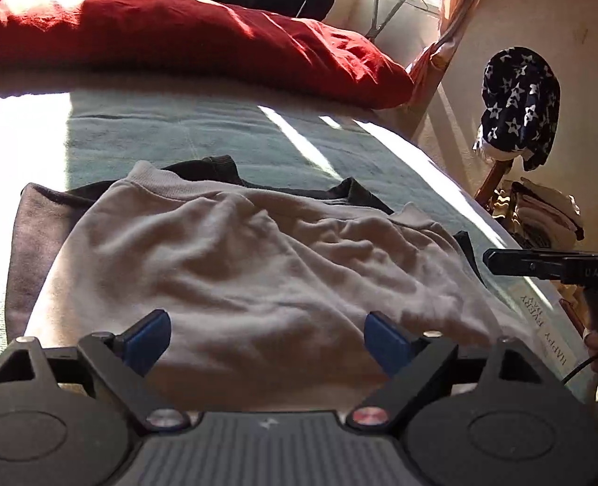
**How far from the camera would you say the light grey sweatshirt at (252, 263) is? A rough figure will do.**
Approximately 0.24 meters.

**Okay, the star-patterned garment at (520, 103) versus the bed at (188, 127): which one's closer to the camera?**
The bed is closer to the camera.

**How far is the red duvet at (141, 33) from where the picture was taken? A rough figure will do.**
Depth: 0.50 meters.

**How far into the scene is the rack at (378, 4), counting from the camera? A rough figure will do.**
About 2.09 meters from the camera.

